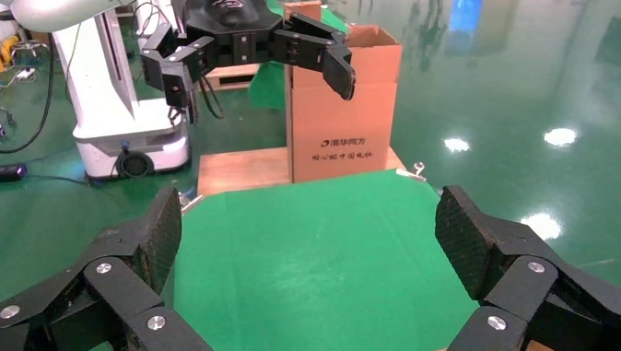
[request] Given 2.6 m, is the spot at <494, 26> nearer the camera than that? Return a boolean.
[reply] False
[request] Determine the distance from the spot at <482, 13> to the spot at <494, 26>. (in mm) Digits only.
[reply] 476
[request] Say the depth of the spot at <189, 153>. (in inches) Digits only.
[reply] 96.9
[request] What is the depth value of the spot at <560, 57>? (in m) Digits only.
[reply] 3.743
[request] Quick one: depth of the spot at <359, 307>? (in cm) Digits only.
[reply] 69.1
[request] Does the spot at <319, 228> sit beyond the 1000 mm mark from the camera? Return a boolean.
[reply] False
